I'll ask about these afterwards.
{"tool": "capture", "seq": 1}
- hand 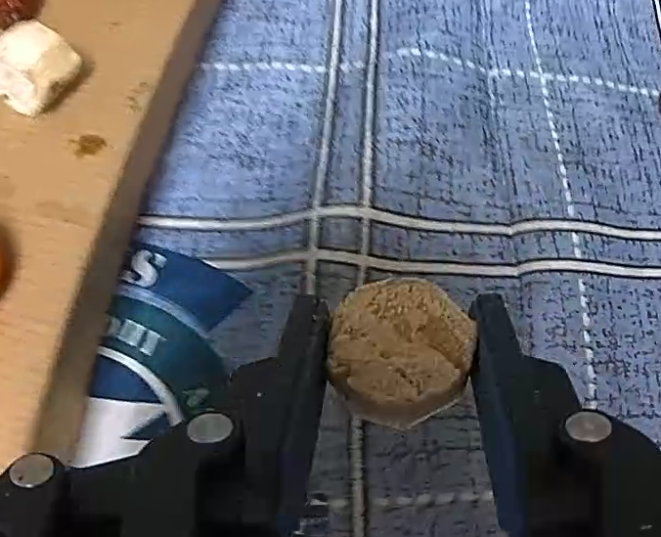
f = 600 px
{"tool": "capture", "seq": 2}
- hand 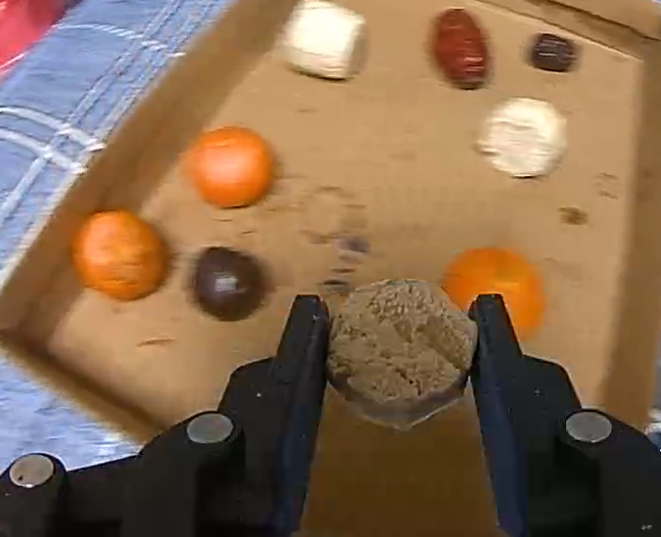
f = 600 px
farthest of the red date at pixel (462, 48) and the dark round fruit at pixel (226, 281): The red date
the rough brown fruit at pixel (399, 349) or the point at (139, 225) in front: The rough brown fruit at pixel (399, 349)
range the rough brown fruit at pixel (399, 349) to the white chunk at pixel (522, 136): 15.8 cm
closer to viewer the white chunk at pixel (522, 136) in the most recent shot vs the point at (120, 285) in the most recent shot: The point at (120, 285) in the most recent shot
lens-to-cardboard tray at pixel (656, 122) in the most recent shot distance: 24.9 cm
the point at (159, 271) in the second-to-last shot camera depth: 18.3 cm
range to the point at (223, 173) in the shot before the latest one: 19.8 cm
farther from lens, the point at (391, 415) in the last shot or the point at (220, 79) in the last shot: The point at (220, 79) in the last shot
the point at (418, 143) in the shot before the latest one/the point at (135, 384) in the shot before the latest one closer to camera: The point at (135, 384) in the shot before the latest one
